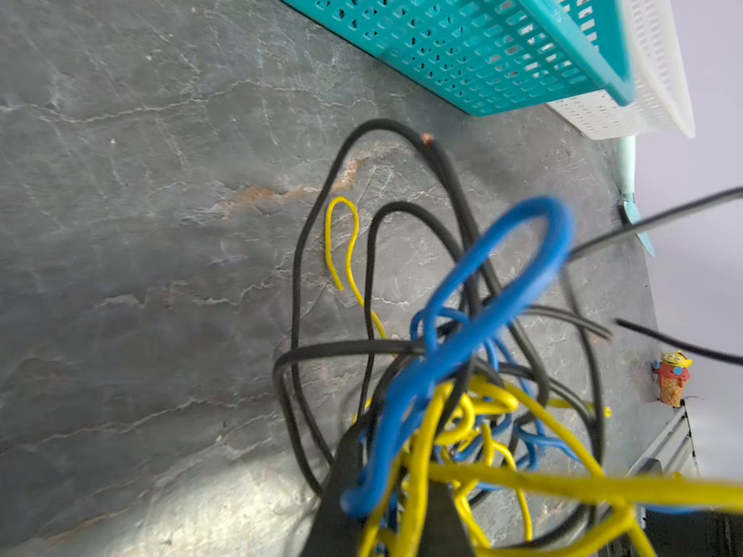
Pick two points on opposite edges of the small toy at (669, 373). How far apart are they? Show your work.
Physical size ≈ 7.2 cm
Edge pixels: (660, 400), (678, 351)
Apparent size = √((678 − 660)² + (400 − 351)²) = 52 px
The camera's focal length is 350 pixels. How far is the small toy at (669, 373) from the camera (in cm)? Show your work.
Distance from the camera = focal length × physical size ÷ apparent size = 350 × 7.2 ÷ 52 = 48.5 cm
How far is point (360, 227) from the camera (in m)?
0.204
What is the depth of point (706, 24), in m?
0.577
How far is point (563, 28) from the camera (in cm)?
16.4
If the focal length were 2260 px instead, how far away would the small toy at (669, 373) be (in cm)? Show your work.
Distance from the camera = focal length × physical size ÷ apparent size = 2260 × 7.2 ÷ 52 = 312.9 cm
